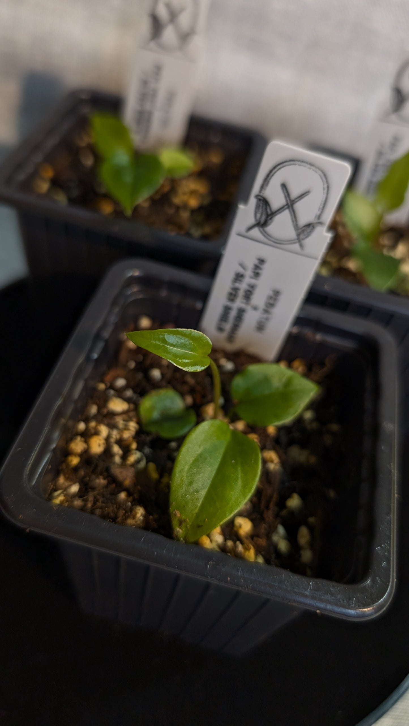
Width-wise, the white plastic plant label at x=274, y=250 comes in at 1.9 centimeters.
The small young leaf at x=212, y=478 is approximately 1.5 centimeters in width.
In reality, the anthurium seedling at x=214, y=440 is 3.6 centimeters wide.
